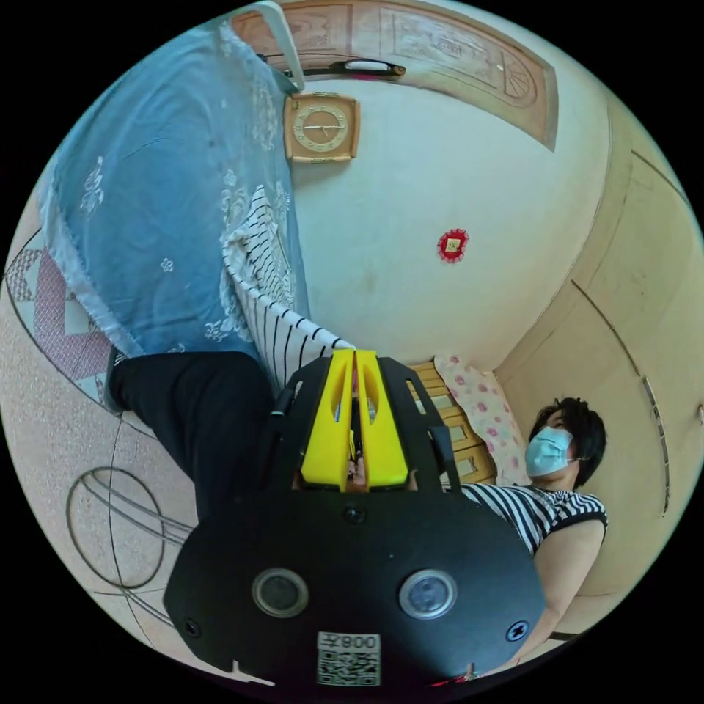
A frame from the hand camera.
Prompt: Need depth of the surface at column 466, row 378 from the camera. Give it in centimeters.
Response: 306.7cm.

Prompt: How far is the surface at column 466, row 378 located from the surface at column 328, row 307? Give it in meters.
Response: 2.453m.

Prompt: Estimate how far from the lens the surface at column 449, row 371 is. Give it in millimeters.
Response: 3126mm.

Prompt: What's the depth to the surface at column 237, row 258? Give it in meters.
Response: 0.493m.

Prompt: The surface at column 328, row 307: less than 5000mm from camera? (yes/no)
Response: Yes.

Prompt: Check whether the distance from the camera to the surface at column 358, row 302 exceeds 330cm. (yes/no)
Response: No.

